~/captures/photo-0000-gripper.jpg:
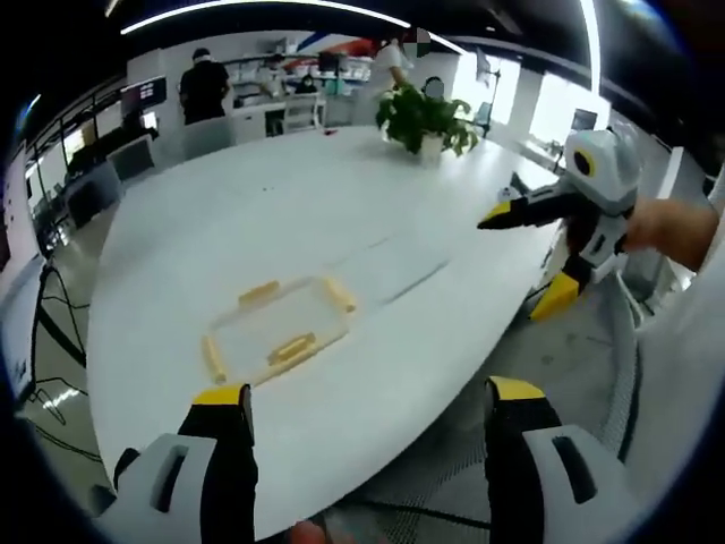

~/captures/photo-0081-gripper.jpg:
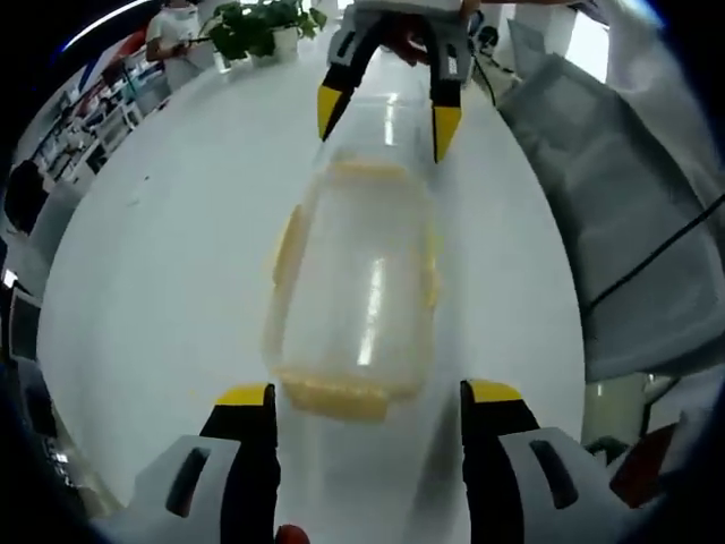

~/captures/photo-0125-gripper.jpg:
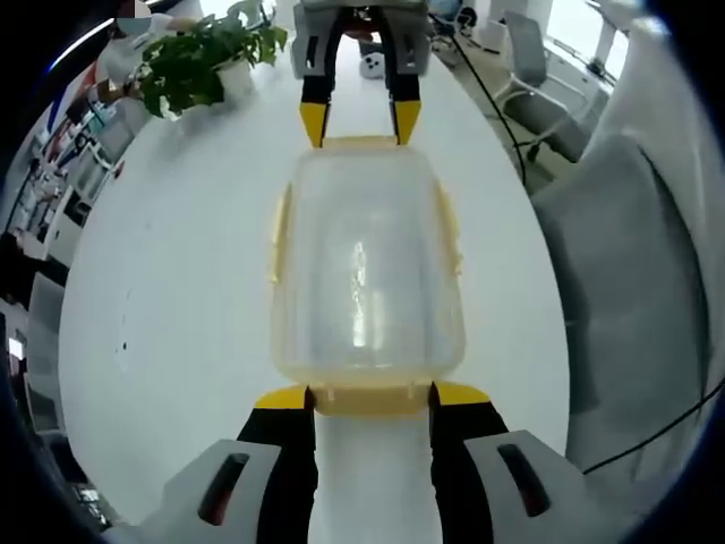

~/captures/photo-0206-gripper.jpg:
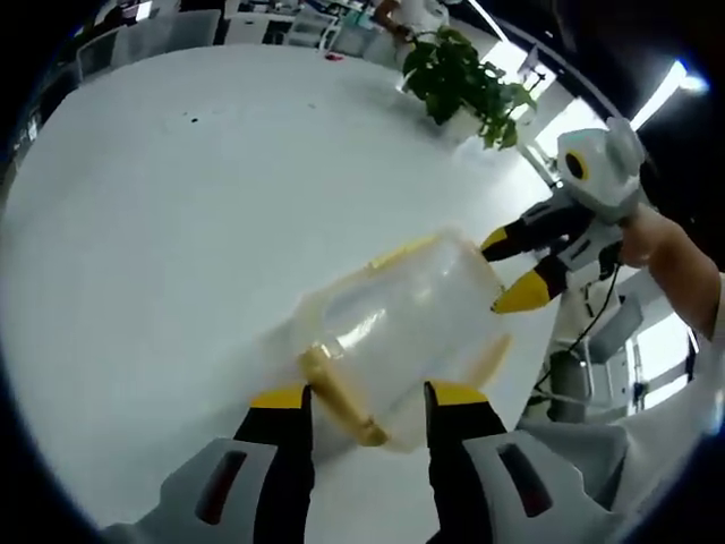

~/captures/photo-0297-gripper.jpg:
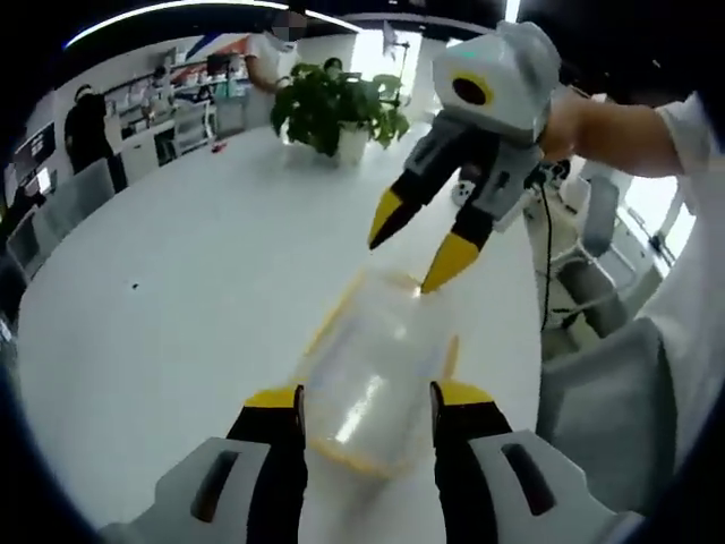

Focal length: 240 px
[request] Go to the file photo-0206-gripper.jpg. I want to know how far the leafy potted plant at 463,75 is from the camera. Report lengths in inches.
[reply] About 14 inches
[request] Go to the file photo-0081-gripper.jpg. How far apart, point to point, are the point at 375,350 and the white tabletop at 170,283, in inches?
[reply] About 8 inches
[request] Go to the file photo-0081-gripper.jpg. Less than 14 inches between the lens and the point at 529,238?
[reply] Yes
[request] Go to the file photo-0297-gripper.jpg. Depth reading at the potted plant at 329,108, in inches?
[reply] About 18 inches
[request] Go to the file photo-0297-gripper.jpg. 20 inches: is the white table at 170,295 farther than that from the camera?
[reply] No
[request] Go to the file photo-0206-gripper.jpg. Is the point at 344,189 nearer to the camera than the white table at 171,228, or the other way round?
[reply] The white table at 171,228
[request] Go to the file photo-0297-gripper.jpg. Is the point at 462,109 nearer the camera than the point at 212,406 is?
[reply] Yes
